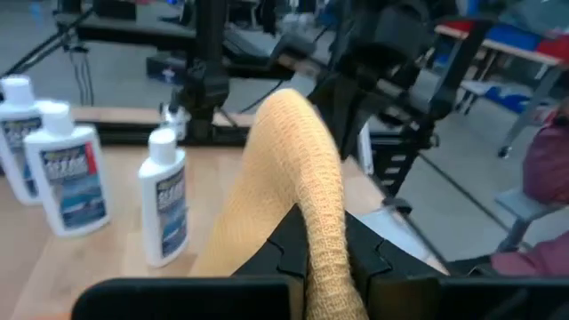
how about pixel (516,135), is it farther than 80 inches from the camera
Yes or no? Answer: yes
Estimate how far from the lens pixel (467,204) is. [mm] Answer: Depth: 2150 millimetres.
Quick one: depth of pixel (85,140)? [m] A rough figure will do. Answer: The camera is 0.33 metres from pixel (85,140).
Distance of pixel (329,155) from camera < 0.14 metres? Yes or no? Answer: yes
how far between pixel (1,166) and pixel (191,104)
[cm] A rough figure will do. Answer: I'd say 31 centimetres.
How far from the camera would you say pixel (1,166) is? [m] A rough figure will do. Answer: The depth is 0.45 metres.
